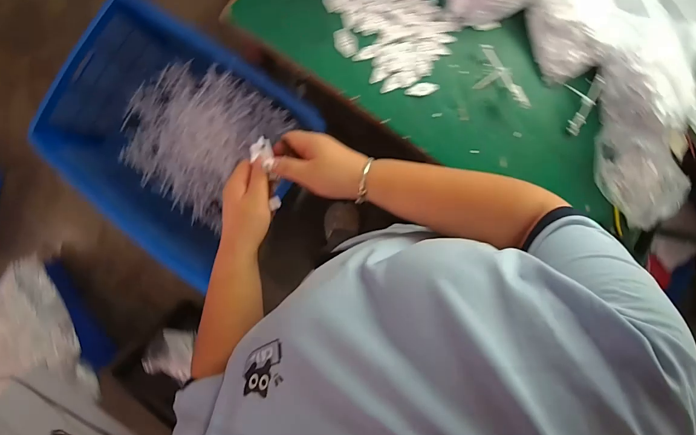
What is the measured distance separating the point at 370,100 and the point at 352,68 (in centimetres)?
6.9

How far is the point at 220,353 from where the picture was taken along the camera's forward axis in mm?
418

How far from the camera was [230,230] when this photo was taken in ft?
1.402

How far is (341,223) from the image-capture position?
135.9 cm

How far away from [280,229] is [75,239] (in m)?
1.004

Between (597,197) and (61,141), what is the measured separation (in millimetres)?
1513

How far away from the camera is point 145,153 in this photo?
4.289 ft

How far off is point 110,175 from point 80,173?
17.0 centimetres

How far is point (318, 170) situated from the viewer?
0.417 m

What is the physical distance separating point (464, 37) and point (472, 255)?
0.548 metres

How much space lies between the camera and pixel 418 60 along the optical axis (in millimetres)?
645

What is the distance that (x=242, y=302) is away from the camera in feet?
1.422

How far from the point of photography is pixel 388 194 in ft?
1.328

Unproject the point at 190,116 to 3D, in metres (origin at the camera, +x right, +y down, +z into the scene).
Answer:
(-0.497, -0.312, 1.071)

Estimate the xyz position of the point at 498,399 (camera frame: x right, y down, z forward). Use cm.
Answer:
(9.2, 11.1, 19.2)

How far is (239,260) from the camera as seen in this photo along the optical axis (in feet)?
1.413

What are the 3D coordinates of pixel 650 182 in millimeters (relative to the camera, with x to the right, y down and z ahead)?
(750, -52, 688)

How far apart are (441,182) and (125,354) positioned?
145.8 cm
